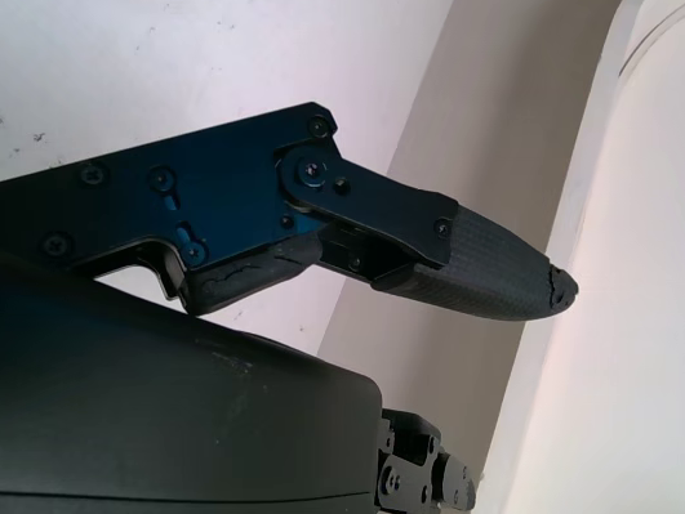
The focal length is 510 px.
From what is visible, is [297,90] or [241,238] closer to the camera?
[241,238]

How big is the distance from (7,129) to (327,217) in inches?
8.70

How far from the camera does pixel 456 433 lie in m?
0.674

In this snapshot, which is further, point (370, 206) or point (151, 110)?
point (151, 110)

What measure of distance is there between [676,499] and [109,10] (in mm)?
824

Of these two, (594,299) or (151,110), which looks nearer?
(151,110)

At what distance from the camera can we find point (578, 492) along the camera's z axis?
0.689 metres

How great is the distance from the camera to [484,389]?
26.73 inches

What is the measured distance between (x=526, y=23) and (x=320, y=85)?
0.490 meters

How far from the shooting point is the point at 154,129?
1.036 feet

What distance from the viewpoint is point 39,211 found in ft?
0.231

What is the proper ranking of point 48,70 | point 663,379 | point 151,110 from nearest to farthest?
point 48,70 → point 151,110 → point 663,379

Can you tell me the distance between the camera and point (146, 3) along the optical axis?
0.932ft

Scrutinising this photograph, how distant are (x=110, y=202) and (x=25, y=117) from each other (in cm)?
21.5

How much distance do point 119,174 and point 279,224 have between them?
26 mm

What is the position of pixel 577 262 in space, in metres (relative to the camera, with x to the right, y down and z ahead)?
(0.350, 0.008, 0.750)

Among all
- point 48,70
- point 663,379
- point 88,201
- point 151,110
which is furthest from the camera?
point 663,379

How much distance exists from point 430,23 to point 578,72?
0.262m

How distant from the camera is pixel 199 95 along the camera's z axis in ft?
1.122

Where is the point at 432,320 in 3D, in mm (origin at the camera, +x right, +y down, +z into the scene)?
(126, 88, 707)

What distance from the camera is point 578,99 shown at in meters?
0.764

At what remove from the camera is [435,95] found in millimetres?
743

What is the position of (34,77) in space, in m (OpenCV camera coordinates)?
(-0.148, -0.086, 0.242)
